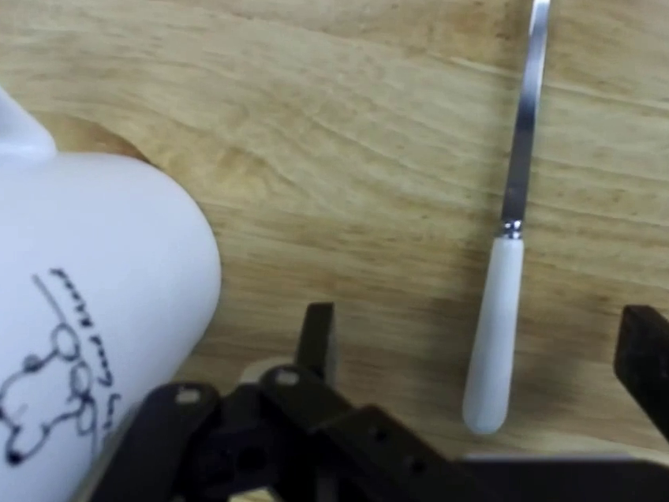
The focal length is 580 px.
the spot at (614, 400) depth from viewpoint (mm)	171
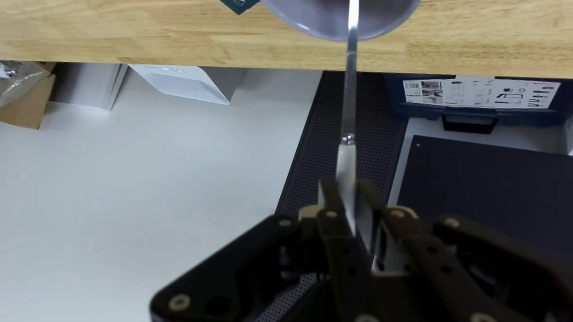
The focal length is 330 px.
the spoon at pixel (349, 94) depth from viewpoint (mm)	161
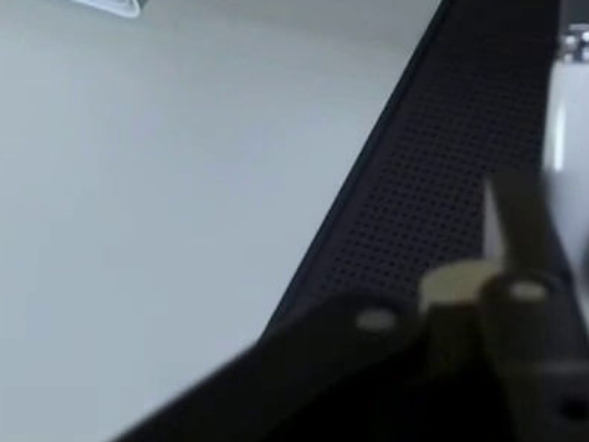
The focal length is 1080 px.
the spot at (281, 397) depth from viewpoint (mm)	109
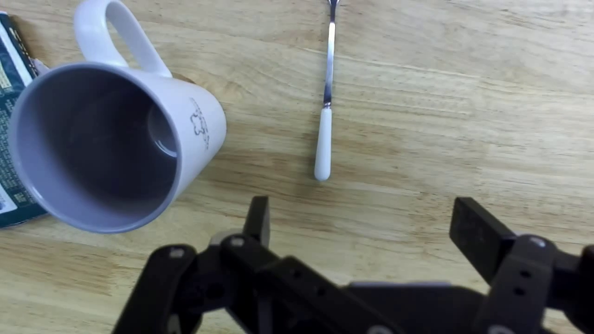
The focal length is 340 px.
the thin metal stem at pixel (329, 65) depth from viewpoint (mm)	272
